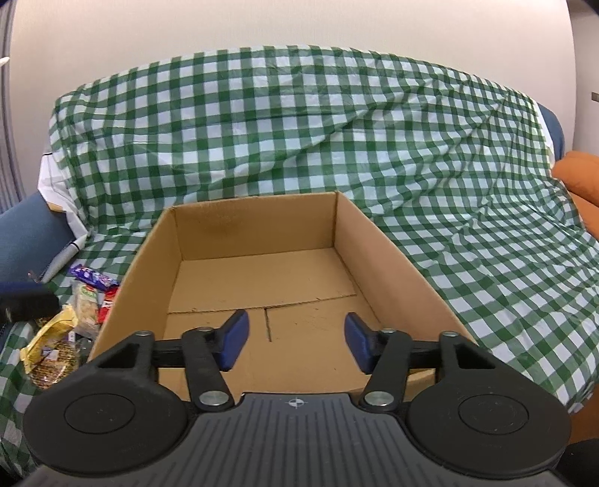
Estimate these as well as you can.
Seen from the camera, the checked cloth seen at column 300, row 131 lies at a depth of 63.1 centimeters.
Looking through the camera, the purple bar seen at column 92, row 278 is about 41.6 centimeters away.
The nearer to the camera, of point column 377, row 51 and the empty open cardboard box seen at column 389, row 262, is the empty open cardboard box seen at column 389, row 262.
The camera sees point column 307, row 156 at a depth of 65.0 centimeters.
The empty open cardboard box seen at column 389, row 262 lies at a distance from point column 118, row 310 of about 28.1 centimeters.
